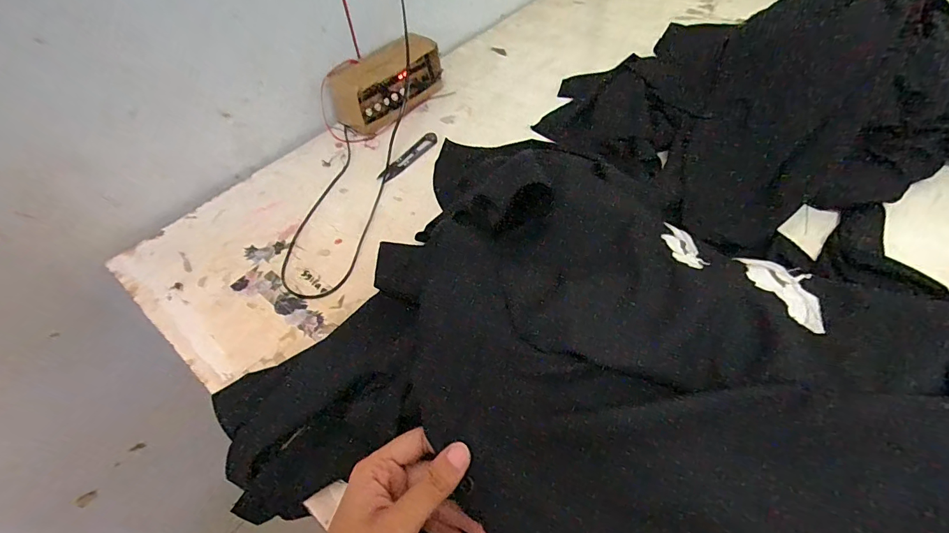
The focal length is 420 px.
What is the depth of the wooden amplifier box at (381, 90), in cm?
69.0
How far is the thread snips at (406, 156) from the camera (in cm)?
62.4
